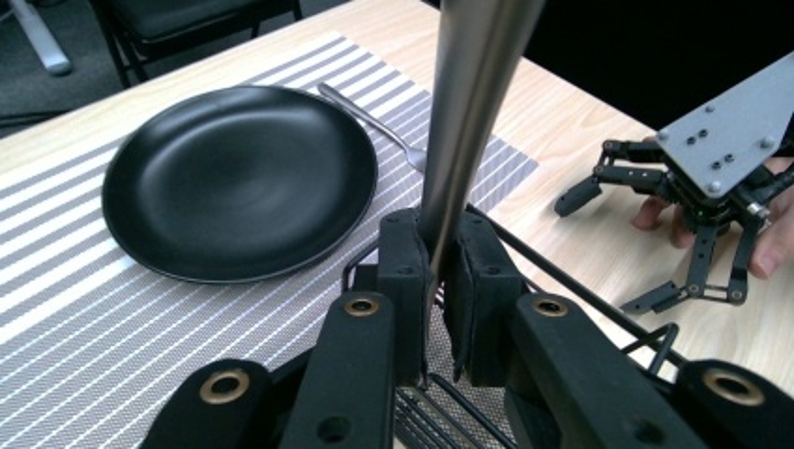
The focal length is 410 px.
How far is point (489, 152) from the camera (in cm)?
39.5
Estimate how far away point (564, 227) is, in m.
0.352
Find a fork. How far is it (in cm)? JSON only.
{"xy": [373, 118], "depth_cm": 40.1}
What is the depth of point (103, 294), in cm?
28.3
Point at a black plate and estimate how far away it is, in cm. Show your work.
Pixel: (238, 178)
Endpoints: (103, 184), (375, 184)
Apparent size = 375 − 103 = 272 px
Physical size ≈ 20.6 cm
Depth = focal length × physical size ÷ apparent size = 410 × 20.6 ÷ 272 = 31.1 cm
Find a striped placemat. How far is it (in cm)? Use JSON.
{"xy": [75, 309], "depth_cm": 27.6}
